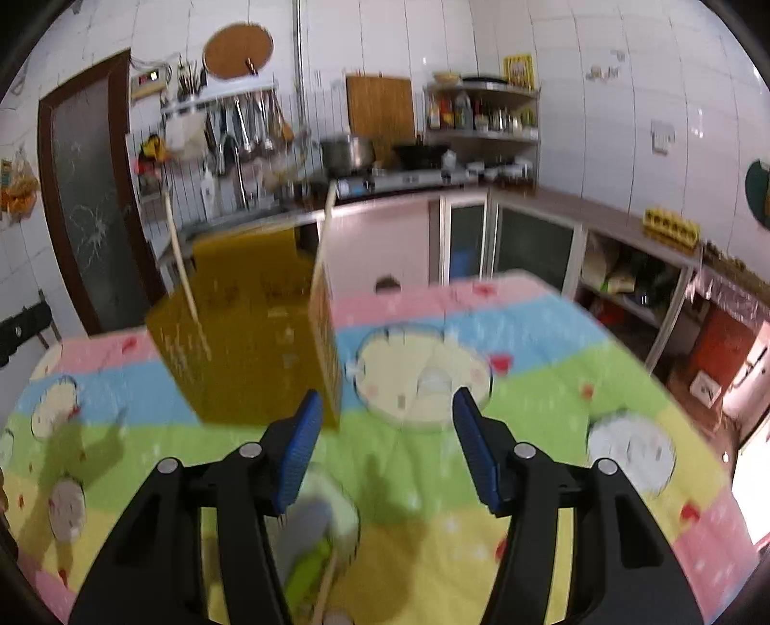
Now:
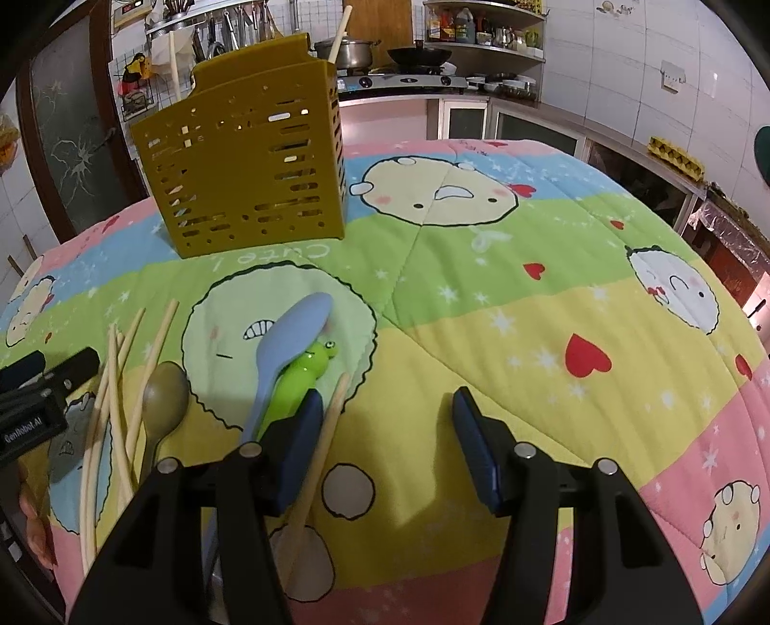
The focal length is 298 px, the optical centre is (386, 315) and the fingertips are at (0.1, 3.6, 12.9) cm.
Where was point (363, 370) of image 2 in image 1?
[350, 553]
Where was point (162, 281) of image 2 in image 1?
[189, 448]
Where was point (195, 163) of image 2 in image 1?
[205, 354]
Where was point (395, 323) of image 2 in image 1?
[374, 522]
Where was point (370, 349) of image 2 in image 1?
[355, 541]
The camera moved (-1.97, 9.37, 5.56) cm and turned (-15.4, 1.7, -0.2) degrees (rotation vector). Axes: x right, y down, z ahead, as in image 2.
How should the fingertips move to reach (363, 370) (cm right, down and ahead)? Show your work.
In image 1: (350, 553)
Lens distortion: too large to triangulate
Estimated depth: about 13.5 cm
Right of the camera = (x - centre x) * depth / focal length = (363 - 386) * 13.5 / 298 = -1.0 cm
Down from the camera = (y - centre y) * depth / focal length = (370 - 315) * 13.5 / 298 = 2.5 cm
From the fingertips = (right, down, depth) - fingertips = (-1.0, 2.5, 13.5) - (0.1, 3.6, 12.9) = (-1.1, -1.1, 0.6) cm
Between the fingers? maybe
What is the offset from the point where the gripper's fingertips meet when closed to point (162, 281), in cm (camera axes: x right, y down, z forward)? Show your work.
In image 1: (189, 448)
Lens distortion: too large to triangulate
Estimated depth: about 18.8 cm
Right of the camera: about -18.0 cm
Down from the camera: about -2.7 cm
From the fingertips = (right, down, depth) - fingertips = (-18.0, -2.7, 18.8) - (0.1, 3.6, 12.9) = (-18.1, -6.3, 5.9) cm
Between the fingers? no
